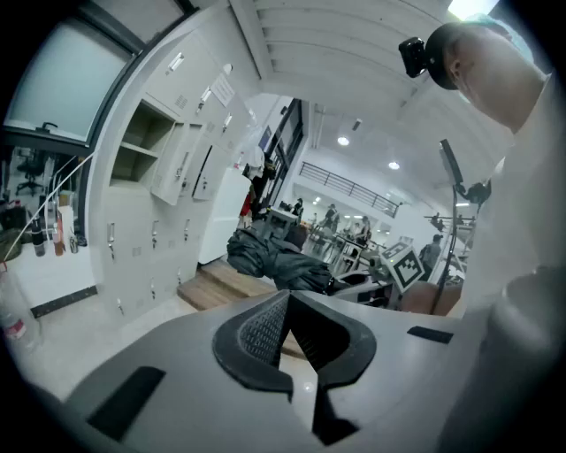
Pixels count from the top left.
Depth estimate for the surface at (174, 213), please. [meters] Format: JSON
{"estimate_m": 0.77}
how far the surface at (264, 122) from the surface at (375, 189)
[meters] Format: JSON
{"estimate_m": 5.04}
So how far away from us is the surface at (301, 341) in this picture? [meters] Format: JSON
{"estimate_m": 0.08}
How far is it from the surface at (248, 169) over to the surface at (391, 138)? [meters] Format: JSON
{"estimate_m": 4.79}
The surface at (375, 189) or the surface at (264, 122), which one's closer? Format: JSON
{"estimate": "surface at (264, 122)"}
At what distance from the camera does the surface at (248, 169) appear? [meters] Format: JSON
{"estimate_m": 1.84}
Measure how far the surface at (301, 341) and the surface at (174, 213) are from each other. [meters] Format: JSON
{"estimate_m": 1.05}
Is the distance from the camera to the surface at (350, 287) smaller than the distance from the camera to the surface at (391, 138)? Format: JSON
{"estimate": true}
